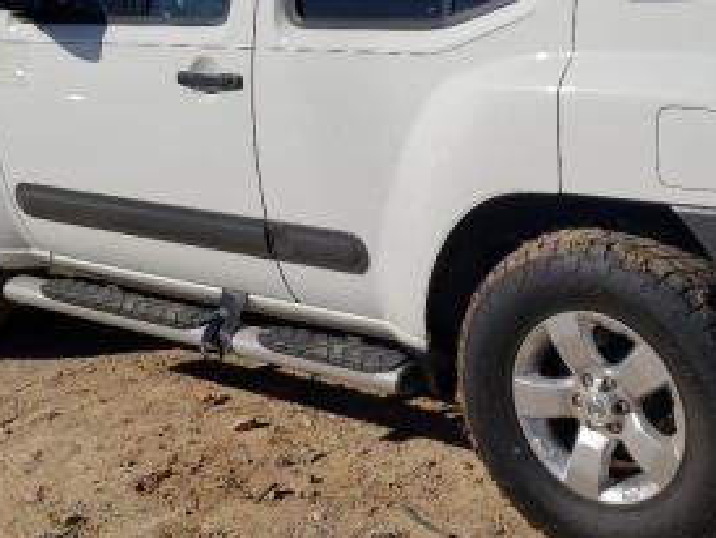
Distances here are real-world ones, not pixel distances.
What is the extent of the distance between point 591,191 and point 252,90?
1.17m

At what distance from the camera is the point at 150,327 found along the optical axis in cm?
454

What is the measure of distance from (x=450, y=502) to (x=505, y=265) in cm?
83

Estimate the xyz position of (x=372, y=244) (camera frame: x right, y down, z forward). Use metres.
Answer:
(0.04, -0.07, 3.81)

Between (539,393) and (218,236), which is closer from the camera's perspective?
(539,393)

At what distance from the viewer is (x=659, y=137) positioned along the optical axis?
3.08 meters

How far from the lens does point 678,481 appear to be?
327 cm

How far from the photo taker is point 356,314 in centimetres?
400

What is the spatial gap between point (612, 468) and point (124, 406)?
204 cm

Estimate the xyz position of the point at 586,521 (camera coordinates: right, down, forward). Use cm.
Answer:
(57, 63, 347)

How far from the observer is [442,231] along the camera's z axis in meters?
3.58

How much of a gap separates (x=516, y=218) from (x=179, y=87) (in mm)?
1212

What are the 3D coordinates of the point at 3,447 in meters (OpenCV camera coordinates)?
(-1.12, 0.57, 4.66)

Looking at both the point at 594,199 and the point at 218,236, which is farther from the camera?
the point at 218,236

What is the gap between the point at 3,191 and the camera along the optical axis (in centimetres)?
499

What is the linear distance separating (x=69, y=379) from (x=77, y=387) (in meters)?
0.10

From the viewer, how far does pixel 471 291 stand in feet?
12.4

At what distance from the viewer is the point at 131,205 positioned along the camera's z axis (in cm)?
448

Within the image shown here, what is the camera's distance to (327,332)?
421cm

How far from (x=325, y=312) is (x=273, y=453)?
0.57 metres
